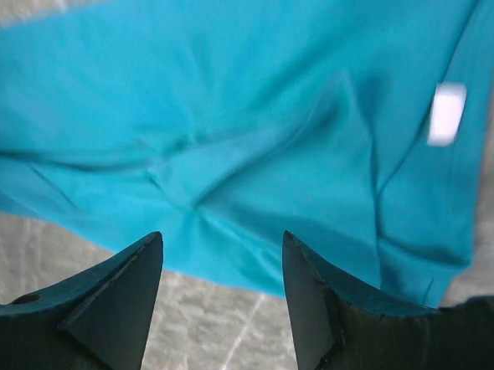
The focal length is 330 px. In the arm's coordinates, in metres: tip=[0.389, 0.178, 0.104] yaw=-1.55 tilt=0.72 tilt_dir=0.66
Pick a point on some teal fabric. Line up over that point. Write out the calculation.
Teal fabric: at (221, 125)
Spot straight below the gripper: (285, 190)
Offset right in the picture ~ -0.046 m
Offset up in the picture ~ 0.041 m
Picture right, in the arm's axes = (cos(yaw), sin(yaw)) = (cos(-1.55), sin(-1.55)) = (0.021, -1.000)
Picture up, in the arm's axes = (-sin(yaw), cos(yaw)) = (1.000, 0.021)
Move = offset right * picture right + offset up * picture up = -0.046 * (0.021, -1.000) + 0.041 * (1.000, 0.021) = (0.040, 0.047) m
Target = tip + move = (0.389, 0.178) + (0.040, 0.047) = (0.429, 0.225) m
Length of the move = sqrt(0.040**2 + 0.047**2) = 0.062 m
Lined up to begin with (within 0.02 m)? 0.062 >= 0.02, so no
